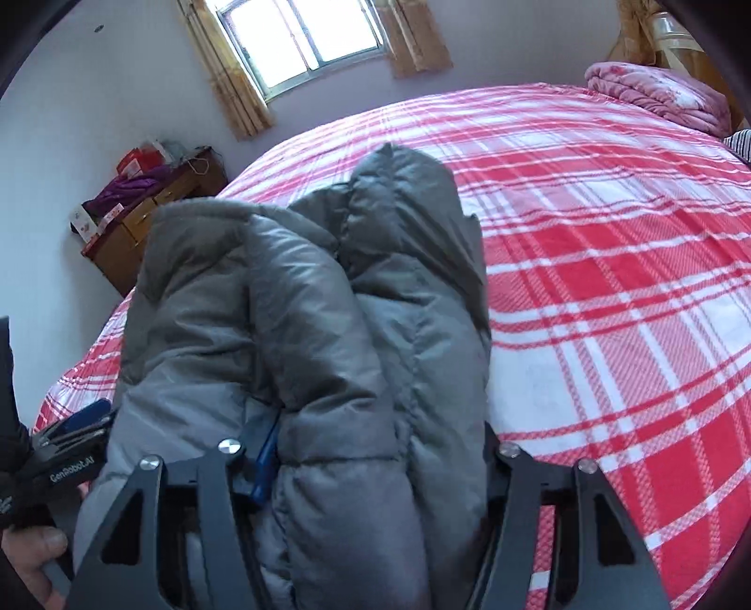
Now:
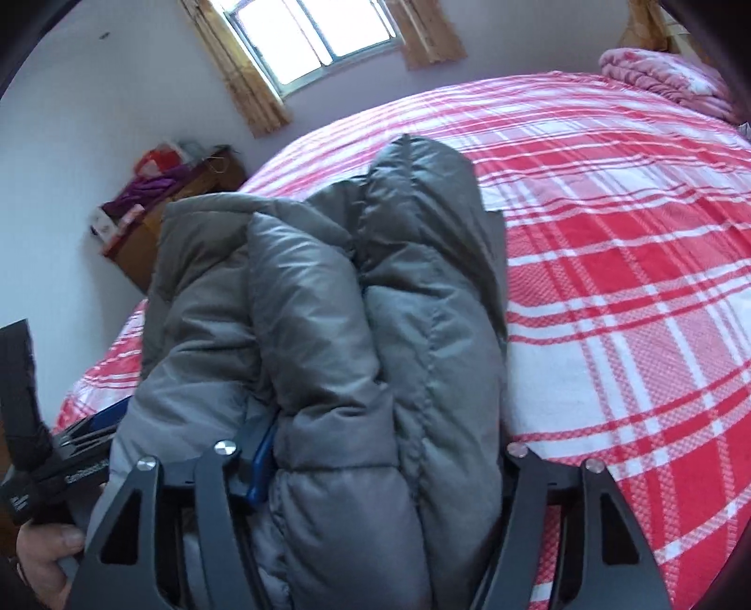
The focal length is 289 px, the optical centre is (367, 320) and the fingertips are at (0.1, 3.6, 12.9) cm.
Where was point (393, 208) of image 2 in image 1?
[377, 218]
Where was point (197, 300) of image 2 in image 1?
[189, 305]
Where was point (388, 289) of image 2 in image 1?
[374, 297]
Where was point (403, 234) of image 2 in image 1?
[387, 244]
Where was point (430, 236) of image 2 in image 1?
[412, 246]
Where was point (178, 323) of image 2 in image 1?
[170, 327]
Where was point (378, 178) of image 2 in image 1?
[361, 188]
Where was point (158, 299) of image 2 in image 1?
[145, 301]
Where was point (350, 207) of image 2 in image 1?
[332, 214]
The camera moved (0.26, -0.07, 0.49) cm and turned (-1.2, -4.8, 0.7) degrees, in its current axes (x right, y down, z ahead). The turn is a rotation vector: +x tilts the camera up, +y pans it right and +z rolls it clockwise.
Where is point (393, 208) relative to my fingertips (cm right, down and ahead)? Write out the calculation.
Match in image 1: (377, 218)
Lens distortion: small
Corrected for the turn = (377, 218) rotated by (1.2, 4.8, -0.7) degrees = (400, 210)
Disparity in x = 400 - 393 = 7 px, too small to triangulate
Depth by eye: about 12.0 cm
Right of the camera: about 1.1 cm
Down from the camera: about -4.9 cm
From the fingertips = (right, down, depth) - fingertips = (1.1, -4.9, 12.0) - (0.1, 3.6, 12.9) = (1.0, -8.5, -0.9) cm
If I closed now, would that point be between the fingertips? no
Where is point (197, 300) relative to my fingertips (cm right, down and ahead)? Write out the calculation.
Match in image 1: (189, 305)
Lens distortion: too large to triangulate
Depth by eye: about 12.1 cm
Right of the camera: about -8.1 cm
Down from the camera: about -0.9 cm
From the fingertips = (right, down, depth) - fingertips = (-8.1, -0.9, 12.1) - (0.1, 3.6, 12.9) = (-8.2, -4.5, -0.8) cm
If I closed now, would that point be between the fingertips? no
